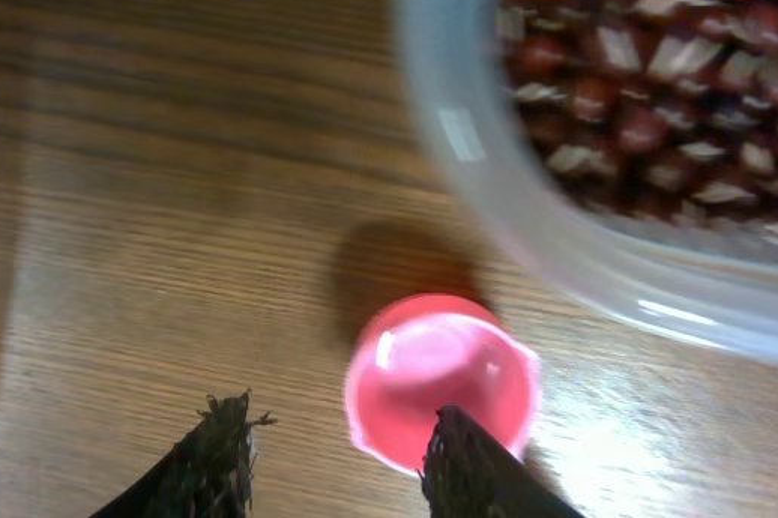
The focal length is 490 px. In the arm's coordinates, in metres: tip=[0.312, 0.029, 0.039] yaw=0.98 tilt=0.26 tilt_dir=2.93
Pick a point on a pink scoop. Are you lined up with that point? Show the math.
Pink scoop: at (437, 358)
Spot straight below the gripper: (359, 350)
Offset right in the picture ≈ 0.021 m
Offset up in the picture ≈ -0.004 m
Picture right, in the arm's axes = (cos(yaw), sin(yaw)) = (cos(0.98), sin(0.98)) = (0.557, 0.830)
Picture up, in the arm's axes = (-sin(yaw), cos(yaw)) = (-0.830, 0.557)
Move = offset right × picture right + offset up × picture up = 0.021 × (0.557, 0.830) + (-0.004) × (-0.830, 0.557) = (0.015, 0.015) m
Goal = tip + move = (0.312, 0.029) + (0.015, 0.015) = (0.327, 0.044) m
Distance to move = √(0.015² + 0.015²) = 0.021 m
Lined up (within 0.02 m)? 0.021 ≥ 0.02, so no
